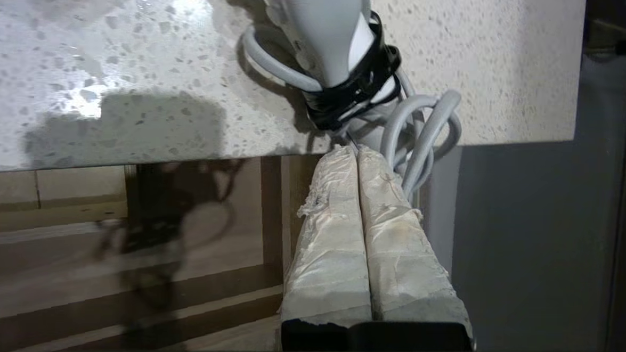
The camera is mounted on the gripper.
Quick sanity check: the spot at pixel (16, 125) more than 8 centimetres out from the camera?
Yes.
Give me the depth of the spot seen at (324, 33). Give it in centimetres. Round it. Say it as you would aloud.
Thirteen centimetres.
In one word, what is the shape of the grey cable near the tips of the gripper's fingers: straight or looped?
Looped
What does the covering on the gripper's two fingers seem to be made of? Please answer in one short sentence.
It seems to be made of wrinkled, whitish tape.
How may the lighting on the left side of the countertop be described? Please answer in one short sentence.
A bright glare reflects off the surface near the upper left, and a dark shadow falls below it.
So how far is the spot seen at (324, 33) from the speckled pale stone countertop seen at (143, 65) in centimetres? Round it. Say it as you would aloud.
Eight centimetres.
